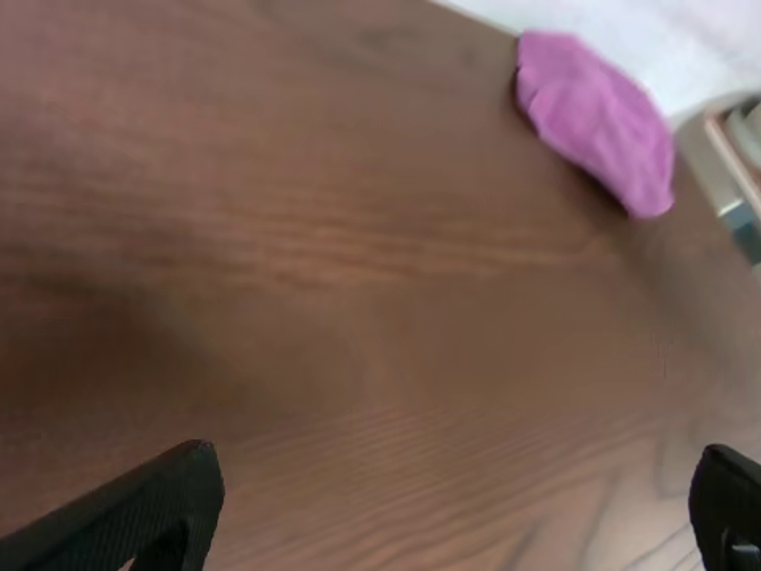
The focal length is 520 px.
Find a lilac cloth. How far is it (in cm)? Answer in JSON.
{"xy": [593, 113], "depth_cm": 62.2}
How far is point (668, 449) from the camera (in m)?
0.468
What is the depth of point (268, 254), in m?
0.300
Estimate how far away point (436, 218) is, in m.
0.414
